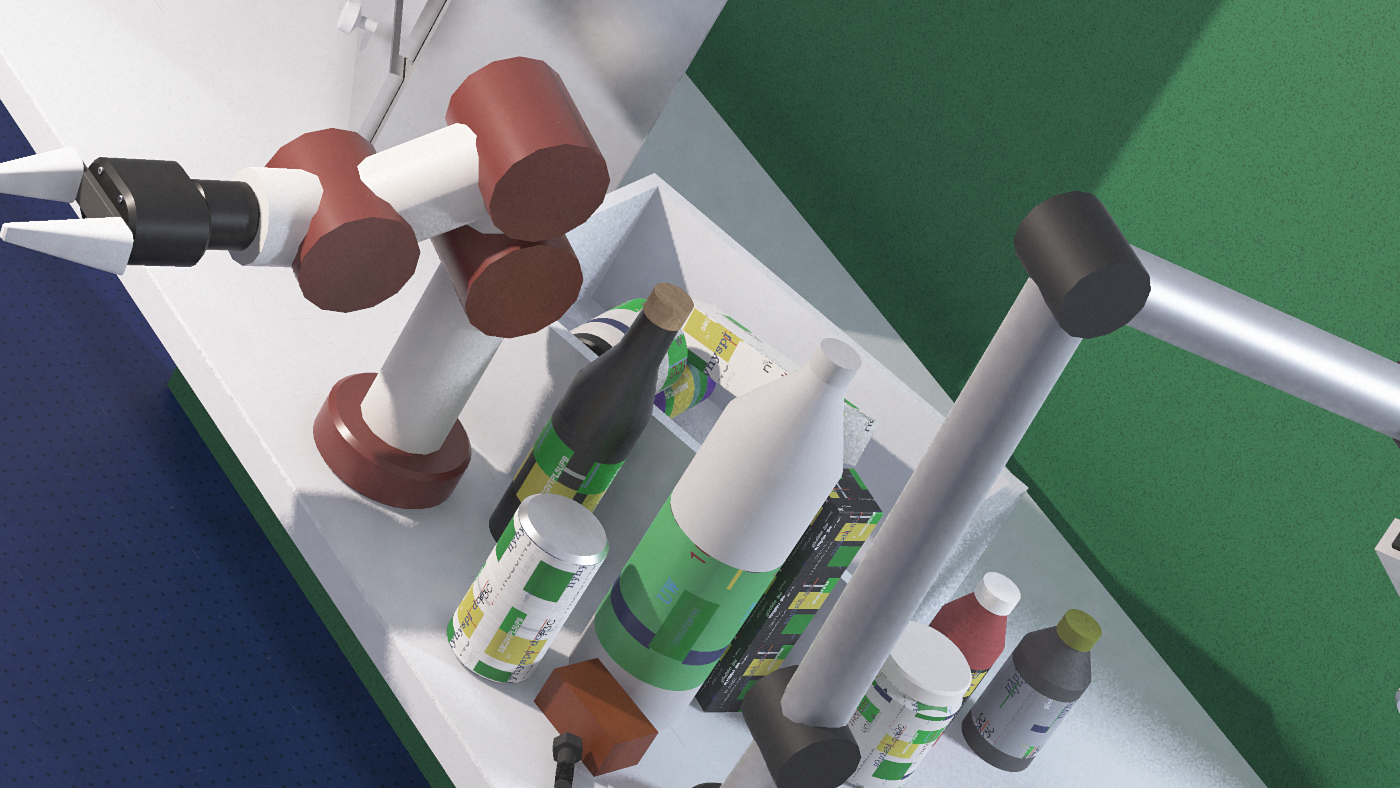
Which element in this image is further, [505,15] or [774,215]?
[774,215]

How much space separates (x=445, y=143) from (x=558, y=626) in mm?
328

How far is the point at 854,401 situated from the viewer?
267.9 cm

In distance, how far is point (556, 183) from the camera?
2299mm

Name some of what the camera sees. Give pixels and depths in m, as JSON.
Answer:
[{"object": "bolt", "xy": [566, 758], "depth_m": 2.315}, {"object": "block", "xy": [596, 716], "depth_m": 2.334}]

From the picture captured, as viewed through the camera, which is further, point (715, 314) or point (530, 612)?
point (715, 314)

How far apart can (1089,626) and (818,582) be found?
23.9 cm

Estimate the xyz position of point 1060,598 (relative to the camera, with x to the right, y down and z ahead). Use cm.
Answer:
(28.3, 16.1, 277.5)

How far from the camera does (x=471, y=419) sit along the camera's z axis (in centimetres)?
255.2

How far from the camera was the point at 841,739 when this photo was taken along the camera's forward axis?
7.334ft

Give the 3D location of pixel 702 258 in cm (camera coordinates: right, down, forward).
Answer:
(0.2, -10.4, 271.2)

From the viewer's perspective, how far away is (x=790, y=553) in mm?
2381

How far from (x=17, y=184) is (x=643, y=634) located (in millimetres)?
506

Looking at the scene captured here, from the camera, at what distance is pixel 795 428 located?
2.270 metres

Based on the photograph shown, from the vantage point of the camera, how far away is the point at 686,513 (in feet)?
7.597

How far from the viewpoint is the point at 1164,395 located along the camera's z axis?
2.865 meters

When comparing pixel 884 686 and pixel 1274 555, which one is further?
pixel 1274 555

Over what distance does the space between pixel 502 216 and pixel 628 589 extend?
0.872ft
